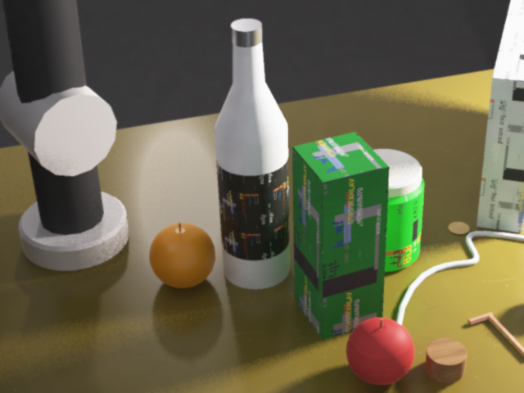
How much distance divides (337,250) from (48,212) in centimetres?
35.5

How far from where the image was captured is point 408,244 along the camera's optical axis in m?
1.13

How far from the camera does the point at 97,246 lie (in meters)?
1.16

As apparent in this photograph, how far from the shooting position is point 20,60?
105.6 cm

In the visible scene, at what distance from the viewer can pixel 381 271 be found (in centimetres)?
104.0

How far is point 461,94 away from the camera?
149.4cm

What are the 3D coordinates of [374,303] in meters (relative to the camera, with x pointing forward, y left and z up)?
(1.061, -0.117, -0.111)

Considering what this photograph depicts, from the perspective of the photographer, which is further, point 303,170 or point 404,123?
point 404,123

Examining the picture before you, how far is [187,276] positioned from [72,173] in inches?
6.61

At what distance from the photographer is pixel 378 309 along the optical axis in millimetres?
1068

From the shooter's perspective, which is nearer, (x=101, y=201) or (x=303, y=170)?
(x=303, y=170)

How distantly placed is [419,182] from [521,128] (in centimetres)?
13.3

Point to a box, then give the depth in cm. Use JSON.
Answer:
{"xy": [339, 232], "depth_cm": 99.1}

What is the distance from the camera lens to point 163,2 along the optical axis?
11.839 feet

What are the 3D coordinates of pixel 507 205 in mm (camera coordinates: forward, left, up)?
(1190, -286, -11)

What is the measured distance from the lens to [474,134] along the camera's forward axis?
1.40 metres

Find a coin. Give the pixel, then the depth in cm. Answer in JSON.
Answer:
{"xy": [458, 228], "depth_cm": 121.3}

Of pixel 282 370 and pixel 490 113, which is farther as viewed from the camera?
pixel 490 113

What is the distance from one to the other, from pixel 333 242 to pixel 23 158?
56.1 cm
